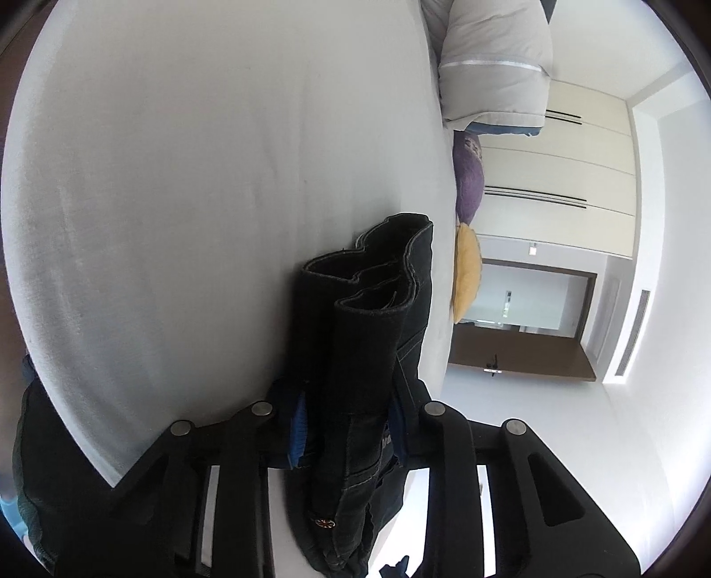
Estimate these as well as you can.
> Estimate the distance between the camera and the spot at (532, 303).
3464 millimeters
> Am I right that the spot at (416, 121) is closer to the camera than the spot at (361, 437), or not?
no
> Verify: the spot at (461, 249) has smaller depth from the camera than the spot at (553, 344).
yes
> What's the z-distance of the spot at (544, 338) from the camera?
2539 millimeters
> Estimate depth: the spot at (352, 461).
99 millimeters
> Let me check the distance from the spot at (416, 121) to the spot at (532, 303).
4160 millimeters
